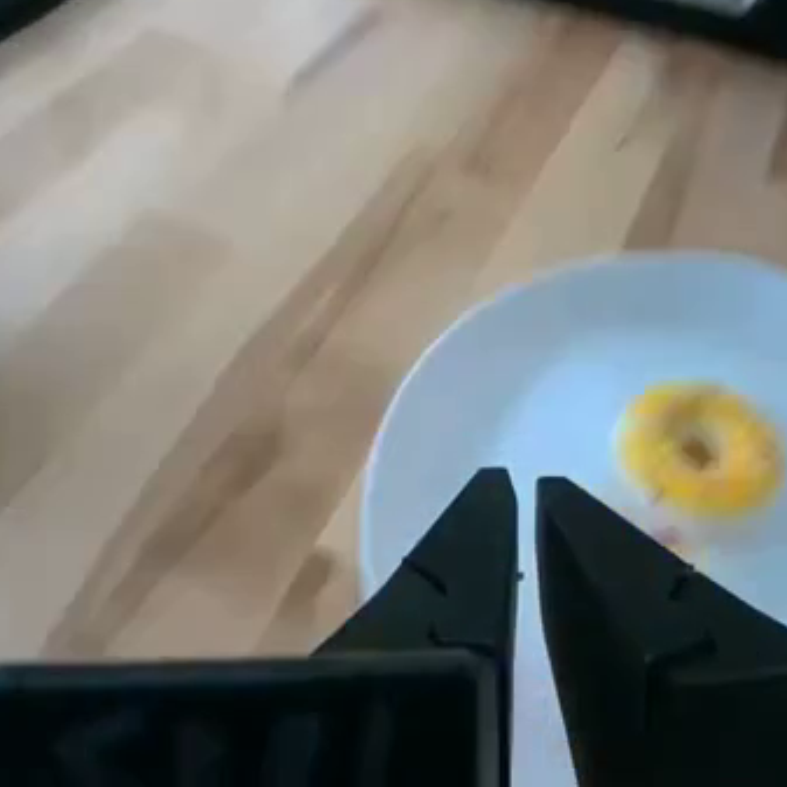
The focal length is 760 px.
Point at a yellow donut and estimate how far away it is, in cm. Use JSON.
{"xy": [699, 447], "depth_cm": 22.5}
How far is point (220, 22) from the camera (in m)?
0.401
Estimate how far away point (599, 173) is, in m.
0.334
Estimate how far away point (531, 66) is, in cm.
38.7
